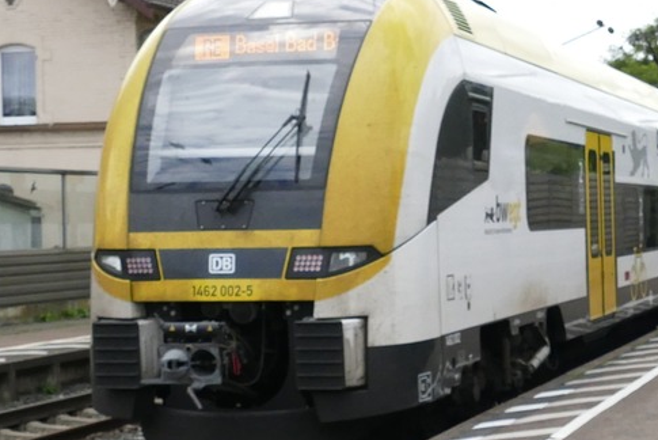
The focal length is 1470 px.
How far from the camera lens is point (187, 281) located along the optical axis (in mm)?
8925

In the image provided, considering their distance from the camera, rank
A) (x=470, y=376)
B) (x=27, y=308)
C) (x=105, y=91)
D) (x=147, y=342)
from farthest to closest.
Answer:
(x=105, y=91), (x=27, y=308), (x=470, y=376), (x=147, y=342)

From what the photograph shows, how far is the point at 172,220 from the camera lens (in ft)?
29.9

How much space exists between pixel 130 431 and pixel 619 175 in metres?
5.60

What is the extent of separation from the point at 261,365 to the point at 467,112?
2.33m

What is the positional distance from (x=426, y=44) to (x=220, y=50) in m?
1.33

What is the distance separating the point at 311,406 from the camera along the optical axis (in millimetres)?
8812

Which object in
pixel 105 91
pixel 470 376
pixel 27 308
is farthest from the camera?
pixel 105 91

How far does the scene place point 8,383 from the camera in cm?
1416

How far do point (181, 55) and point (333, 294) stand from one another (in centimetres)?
207

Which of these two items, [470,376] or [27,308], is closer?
[470,376]

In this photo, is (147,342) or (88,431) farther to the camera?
(88,431)

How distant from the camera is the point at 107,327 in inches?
353

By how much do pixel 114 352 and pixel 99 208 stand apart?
1.01m

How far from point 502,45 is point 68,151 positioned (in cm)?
1756

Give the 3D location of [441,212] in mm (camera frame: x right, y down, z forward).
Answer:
(715, -47, 9317)

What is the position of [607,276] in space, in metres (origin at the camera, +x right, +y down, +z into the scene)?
(2.65, 0.54, 13.98)

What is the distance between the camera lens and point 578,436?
9.23 m

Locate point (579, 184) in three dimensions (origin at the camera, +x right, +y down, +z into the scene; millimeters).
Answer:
(2232, -320, 13061)

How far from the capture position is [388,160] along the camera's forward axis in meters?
8.81

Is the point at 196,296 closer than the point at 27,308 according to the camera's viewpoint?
Yes

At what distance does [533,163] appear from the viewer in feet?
38.1

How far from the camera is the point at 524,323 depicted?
11.3 m
